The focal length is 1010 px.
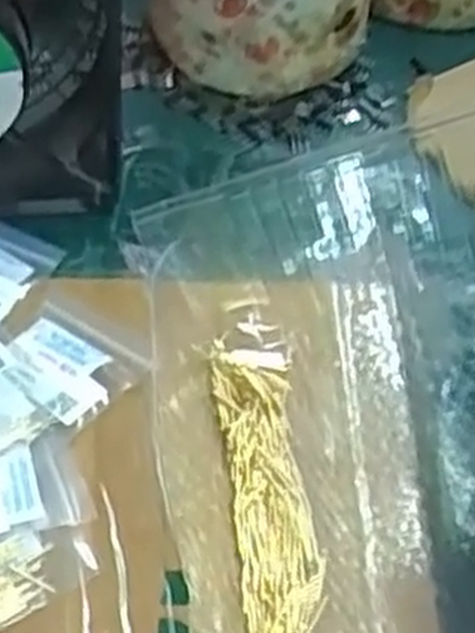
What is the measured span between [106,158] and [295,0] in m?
0.086

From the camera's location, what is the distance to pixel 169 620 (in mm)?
269

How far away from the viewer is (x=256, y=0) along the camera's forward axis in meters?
0.366

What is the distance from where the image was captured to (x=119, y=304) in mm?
331

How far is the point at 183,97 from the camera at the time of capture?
39.4 centimetres

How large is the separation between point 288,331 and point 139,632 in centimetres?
10.9

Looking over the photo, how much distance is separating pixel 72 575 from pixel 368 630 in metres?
0.082

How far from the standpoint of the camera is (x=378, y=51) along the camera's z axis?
422 mm

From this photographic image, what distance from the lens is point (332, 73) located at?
0.400 m

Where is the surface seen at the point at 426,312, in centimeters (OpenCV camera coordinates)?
(6.2, -0.1, 34.6)

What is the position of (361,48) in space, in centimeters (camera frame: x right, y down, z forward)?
(4.6, -10.0, 40.8)

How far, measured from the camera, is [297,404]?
1.009 ft

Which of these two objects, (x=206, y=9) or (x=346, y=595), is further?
(x=206, y=9)

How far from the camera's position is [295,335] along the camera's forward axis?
1.066 ft

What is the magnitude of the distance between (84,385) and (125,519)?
4.5 cm

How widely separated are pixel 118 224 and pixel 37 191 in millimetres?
30

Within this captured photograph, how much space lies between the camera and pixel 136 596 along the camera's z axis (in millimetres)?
270

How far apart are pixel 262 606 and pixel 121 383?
0.081m

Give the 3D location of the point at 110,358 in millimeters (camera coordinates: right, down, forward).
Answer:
(-39, 13, 312)

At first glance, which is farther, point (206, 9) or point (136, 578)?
point (206, 9)
